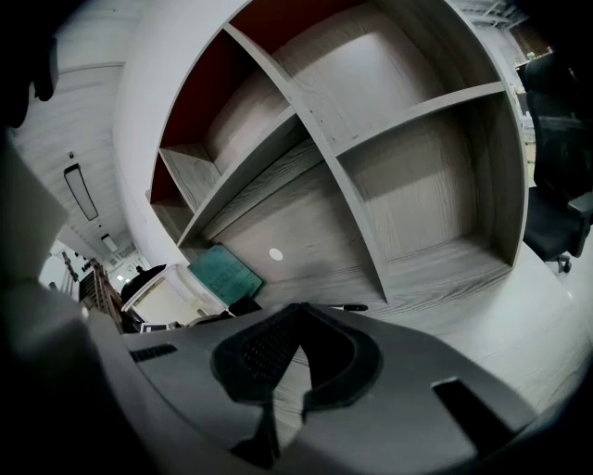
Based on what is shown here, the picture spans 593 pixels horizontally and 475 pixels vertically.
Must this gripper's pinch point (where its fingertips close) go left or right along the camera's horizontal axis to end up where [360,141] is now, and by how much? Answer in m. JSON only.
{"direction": "right", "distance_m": 0.069}

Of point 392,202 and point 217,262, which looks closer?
point 392,202

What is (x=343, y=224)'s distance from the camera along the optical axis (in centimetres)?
31.6

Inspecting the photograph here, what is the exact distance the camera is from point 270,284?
21.08 inches

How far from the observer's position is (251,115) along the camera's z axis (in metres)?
0.25

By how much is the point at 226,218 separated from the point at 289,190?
0.806ft

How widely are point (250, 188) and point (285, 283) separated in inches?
13.23

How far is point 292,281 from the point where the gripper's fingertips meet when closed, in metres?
0.38

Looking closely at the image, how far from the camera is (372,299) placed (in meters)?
0.25

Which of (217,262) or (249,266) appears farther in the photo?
(249,266)

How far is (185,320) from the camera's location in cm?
66.8

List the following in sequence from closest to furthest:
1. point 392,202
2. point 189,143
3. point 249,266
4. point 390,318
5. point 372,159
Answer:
point 390,318, point 372,159, point 392,202, point 189,143, point 249,266

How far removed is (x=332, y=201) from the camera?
297mm

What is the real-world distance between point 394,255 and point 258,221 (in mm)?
377

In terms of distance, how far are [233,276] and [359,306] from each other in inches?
17.72

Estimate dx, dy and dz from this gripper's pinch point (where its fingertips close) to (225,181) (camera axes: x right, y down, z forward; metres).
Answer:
(-0.115, -0.142, 0.099)

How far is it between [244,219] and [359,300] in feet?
1.26

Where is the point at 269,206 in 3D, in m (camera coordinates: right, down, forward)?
(-0.081, -0.077, 0.360)

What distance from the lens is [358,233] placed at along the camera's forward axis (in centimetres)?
31.3

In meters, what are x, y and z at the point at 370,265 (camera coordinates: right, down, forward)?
(0.181, 0.078, 0.335)

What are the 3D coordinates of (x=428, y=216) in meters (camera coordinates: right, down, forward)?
(0.267, -0.040, 0.229)

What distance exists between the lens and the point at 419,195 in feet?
0.72

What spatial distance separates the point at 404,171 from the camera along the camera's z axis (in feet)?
0.69

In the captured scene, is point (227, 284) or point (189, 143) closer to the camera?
point (189, 143)

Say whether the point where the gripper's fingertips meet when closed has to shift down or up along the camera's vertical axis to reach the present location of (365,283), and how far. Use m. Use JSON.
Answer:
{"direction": "down", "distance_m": 0.058}

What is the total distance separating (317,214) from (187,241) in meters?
0.53

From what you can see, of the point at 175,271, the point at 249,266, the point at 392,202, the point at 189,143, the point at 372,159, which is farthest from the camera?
the point at 175,271
